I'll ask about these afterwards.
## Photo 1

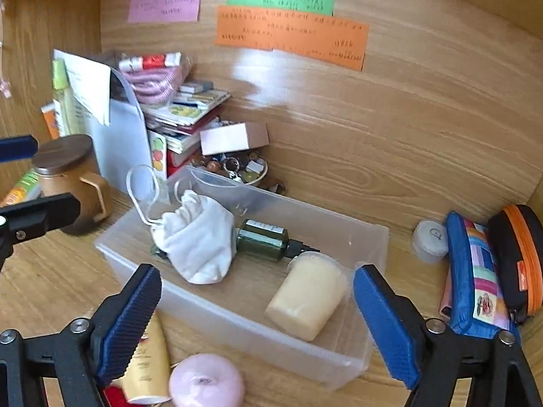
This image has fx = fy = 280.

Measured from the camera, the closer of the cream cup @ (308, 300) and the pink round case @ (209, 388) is the pink round case.
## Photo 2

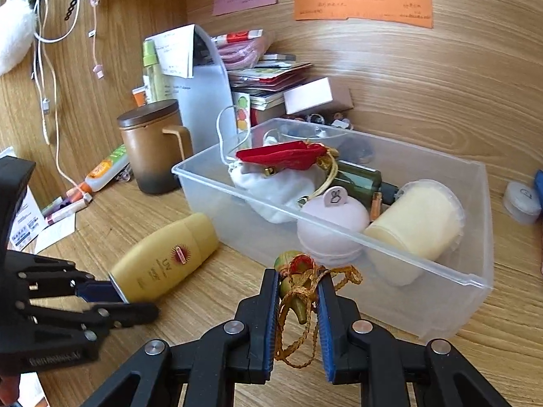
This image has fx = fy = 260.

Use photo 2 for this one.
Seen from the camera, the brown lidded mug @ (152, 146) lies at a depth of 27.7 cm.
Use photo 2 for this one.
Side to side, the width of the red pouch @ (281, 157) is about 2.5 cm.
